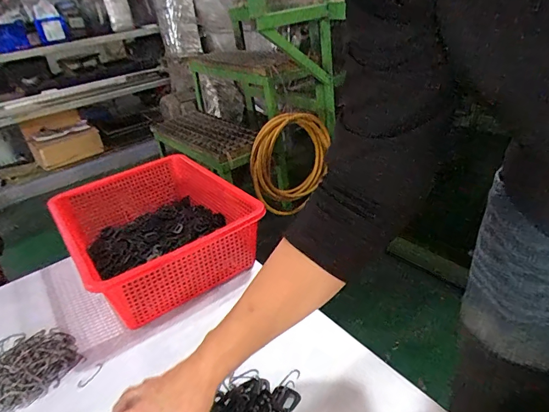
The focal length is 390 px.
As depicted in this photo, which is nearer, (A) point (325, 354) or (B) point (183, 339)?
(A) point (325, 354)

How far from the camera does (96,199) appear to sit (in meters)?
0.756

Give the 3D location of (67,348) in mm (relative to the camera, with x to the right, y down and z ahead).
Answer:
(-291, 199, 544)

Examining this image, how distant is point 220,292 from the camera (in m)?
0.611

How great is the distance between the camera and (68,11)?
7.064ft

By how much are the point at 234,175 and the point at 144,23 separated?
1.564 m

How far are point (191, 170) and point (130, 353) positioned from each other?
390 mm

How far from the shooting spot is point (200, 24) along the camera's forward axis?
2222mm

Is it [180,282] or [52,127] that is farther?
[52,127]

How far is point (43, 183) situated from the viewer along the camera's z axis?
2.190 meters

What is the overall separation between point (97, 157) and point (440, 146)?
2186 mm

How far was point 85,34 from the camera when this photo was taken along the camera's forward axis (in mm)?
2215

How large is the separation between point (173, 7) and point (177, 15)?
47 millimetres

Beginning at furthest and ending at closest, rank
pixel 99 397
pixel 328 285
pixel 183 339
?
pixel 183 339 → pixel 99 397 → pixel 328 285

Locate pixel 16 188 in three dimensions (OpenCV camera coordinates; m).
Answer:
(-1.298, -0.090, 1.950)

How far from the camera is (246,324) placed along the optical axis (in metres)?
0.356

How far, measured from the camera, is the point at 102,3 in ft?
7.045

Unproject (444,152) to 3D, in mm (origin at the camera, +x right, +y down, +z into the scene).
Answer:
(396, -123, 899)

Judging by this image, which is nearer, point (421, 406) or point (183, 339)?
point (421, 406)

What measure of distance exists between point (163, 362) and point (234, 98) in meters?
1.883

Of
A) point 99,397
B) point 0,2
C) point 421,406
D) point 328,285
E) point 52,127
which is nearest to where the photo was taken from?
point 328,285

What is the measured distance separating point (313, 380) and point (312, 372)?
1.0 centimetres

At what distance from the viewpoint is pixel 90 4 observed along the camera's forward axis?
221.4 cm
